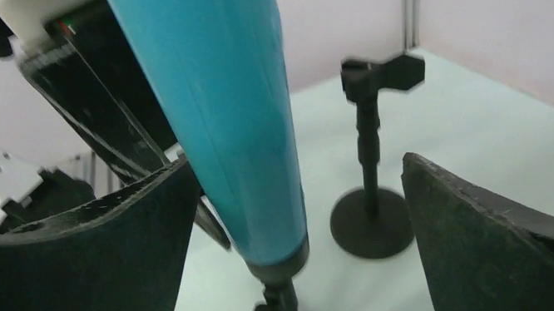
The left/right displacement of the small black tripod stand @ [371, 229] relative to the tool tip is 9 centimeters to the right.
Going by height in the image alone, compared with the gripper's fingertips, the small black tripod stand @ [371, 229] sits lower.
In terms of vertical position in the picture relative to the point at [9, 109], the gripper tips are further down.
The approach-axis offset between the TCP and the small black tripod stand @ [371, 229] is 10 centimeters.
